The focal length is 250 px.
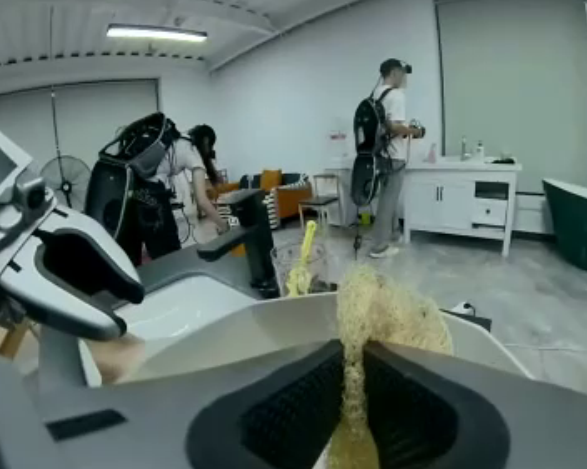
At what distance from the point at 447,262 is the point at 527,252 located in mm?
806

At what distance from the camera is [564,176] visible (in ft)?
4.95

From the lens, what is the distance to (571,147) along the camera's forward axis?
138.6cm

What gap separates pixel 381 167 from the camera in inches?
76.06

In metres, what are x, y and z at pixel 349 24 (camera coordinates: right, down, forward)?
(0.545, -2.565, 2.458)

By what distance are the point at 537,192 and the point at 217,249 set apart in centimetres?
290.7

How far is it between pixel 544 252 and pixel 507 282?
28.69 inches

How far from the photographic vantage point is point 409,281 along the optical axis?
1.73m

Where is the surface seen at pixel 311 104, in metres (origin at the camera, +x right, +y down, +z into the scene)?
(0.180, -1.765, 3.198)

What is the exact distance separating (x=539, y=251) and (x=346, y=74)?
2927mm

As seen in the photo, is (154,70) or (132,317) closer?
(132,317)

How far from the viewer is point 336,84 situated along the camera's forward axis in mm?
2858

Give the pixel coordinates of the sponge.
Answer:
[356,371]

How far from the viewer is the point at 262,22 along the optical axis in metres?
2.83

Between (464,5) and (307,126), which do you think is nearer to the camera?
(464,5)

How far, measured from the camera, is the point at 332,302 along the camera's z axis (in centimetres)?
26.1

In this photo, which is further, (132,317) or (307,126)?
(307,126)

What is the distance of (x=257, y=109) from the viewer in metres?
3.89
